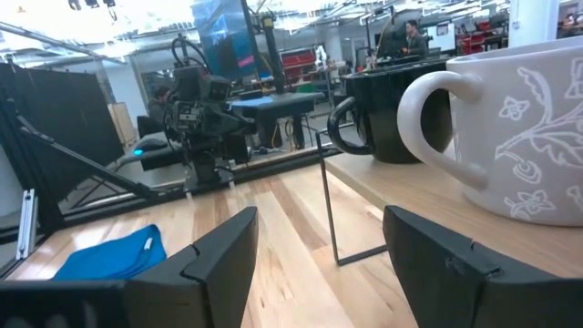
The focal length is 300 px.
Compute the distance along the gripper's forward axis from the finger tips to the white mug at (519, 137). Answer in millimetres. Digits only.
49
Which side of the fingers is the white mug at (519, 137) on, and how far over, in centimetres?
right: 10.4
